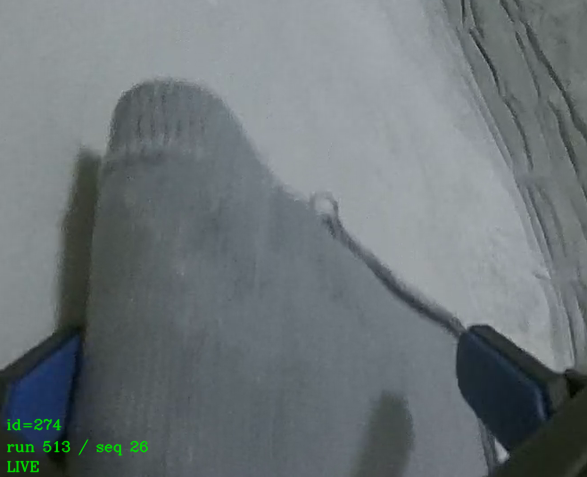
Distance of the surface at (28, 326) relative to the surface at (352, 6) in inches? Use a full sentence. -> The surface at (352, 6) and the surface at (28, 326) are 16.1 inches apart.
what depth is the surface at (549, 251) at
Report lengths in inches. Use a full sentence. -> In camera coordinates, the surface at (549, 251) has a depth of 26.7 inches.
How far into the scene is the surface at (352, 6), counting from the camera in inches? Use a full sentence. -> The camera sees the surface at (352, 6) at a depth of 19.1 inches.
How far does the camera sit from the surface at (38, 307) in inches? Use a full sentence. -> In this image, the depth of the surface at (38, 307) is roughly 5.6 inches.
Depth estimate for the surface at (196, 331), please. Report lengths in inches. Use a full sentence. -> The distance from the camera to the surface at (196, 331) is 5.0 inches.
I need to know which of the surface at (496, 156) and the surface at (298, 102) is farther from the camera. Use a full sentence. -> For the surface at (496, 156) versus the surface at (298, 102), the deeper object is the surface at (496, 156).
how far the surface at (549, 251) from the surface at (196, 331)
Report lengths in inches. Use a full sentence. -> The surface at (549, 251) and the surface at (196, 331) sit about 24.5 inches from each other.
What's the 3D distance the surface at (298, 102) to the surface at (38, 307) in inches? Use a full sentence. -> The vector from the surface at (298, 102) to the surface at (38, 307) has a length of 8.0 inches.
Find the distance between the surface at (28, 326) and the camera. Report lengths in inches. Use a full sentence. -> In camera coordinates, the surface at (28, 326) has a depth of 5.5 inches.
